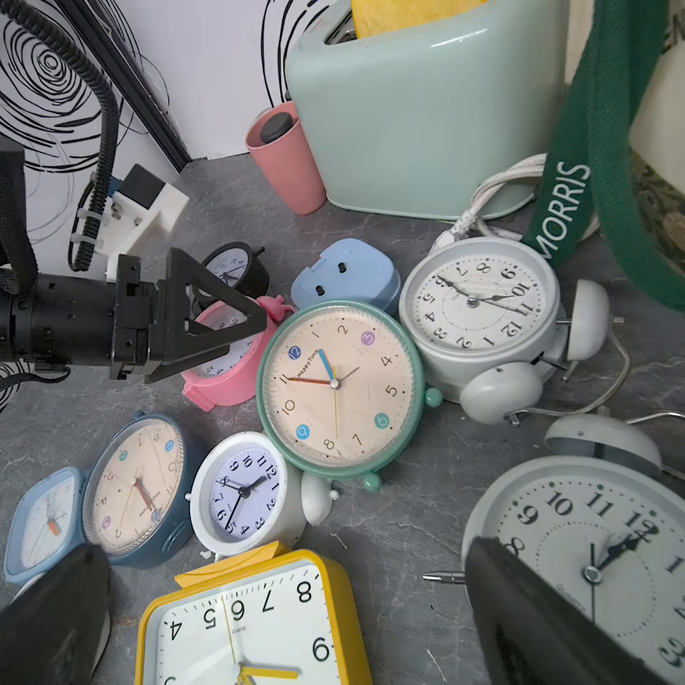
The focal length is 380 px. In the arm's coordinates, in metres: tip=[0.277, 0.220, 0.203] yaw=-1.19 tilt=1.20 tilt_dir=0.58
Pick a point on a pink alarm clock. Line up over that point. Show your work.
Pink alarm clock: at (220, 381)
Spot straight below the gripper: (431, 630)
Error right in the image ≈ -0.154 m
Error up in the image ≈ 0.188 m
Image right, in the arm's axes = (cos(yaw), sin(yaw)) = (cos(-1.19), sin(-1.19)) = (0.372, -0.928)
Image up, in the arm's axes = (-sin(yaw), cos(yaw)) = (0.928, 0.372)
Move = error right × image right + error up × image up = -0.154 × (0.372, -0.928) + 0.188 × (0.928, 0.372) = (0.117, 0.213) m
Target = tip + move = (0.277, 0.220) + (0.117, 0.213) = (0.394, 0.433) m
Distance to move = √(0.117² + 0.213²) = 0.243 m
Already lined up (within 0.02 m)? 0.243 ≥ 0.02, so no
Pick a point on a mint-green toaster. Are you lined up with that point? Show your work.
Mint-green toaster: at (425, 105)
Spot straight below the gripper: (431, 630)
Error right in the image ≈ 0.086 m
Error up in the image ≈ 0.301 m
Image right, in the arm's axes = (cos(yaw), sin(yaw)) = (cos(-1.19), sin(-1.19)) = (0.372, -0.928)
Image up, in the arm's axes = (-sin(yaw), cos(yaw)) = (0.928, 0.372)
Move = error right × image right + error up × image up = 0.086 × (0.372, -0.928) + 0.301 × (0.928, 0.372) = (0.311, 0.032) m
Target = tip + move = (0.277, 0.220) + (0.311, 0.032) = (0.588, 0.252) m
Distance to move = √(0.311² + 0.032²) = 0.313 m
Lined up (within 0.02 m)? 0.313 ≥ 0.02, so no
